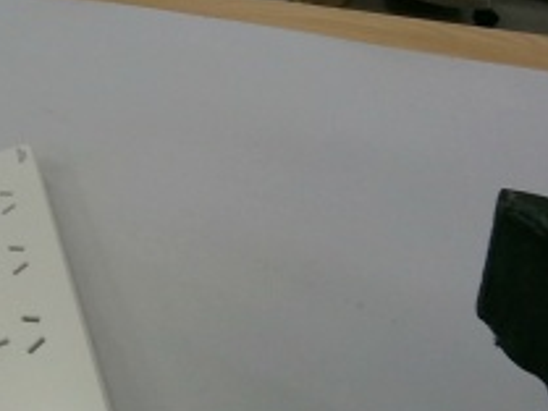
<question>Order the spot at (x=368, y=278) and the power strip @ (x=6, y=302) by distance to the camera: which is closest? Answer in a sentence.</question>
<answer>From the camera's viewpoint, the closer of the spot at (x=368, y=278) and the power strip @ (x=6, y=302) is the power strip @ (x=6, y=302).</answer>
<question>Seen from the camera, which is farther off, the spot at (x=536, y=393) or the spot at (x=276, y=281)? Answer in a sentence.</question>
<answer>Of the spot at (x=536, y=393) and the spot at (x=276, y=281), the more distant from the viewpoint is the spot at (x=276, y=281).</answer>
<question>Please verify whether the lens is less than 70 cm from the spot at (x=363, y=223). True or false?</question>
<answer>True</answer>
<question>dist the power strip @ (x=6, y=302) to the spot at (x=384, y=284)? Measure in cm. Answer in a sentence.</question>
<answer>From the power strip @ (x=6, y=302) to the spot at (x=384, y=284) it is 16.6 cm.</answer>
